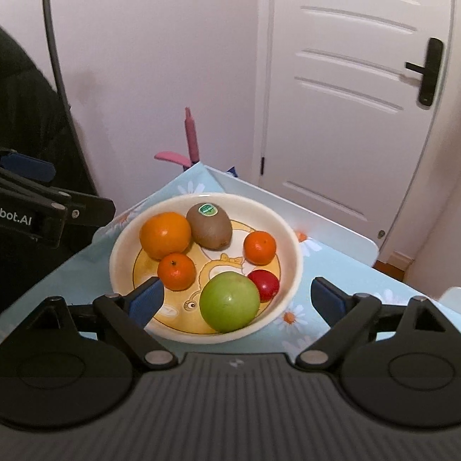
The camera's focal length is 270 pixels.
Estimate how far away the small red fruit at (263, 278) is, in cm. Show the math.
True size ~ 3.2 cm
Edges: (258, 269), (273, 297)
Size in the image = sqrt((273 - 258)**2 + (297 - 269)**2) = 32 px
Depth = focal length * true size / size in the image = 270 * 3.2 / 32 = 27.0 cm
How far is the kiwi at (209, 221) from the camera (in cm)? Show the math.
True size ~ 5.9 cm
Edges: (203, 202), (218, 250)
Size in the image = sqrt((218 - 203)**2 + (250 - 202)**2) = 50 px
Depth = focal length * true size / size in the image = 270 * 5.9 / 50 = 31.9 cm
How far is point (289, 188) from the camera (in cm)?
142.4
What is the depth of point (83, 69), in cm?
53.0
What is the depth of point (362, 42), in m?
0.782
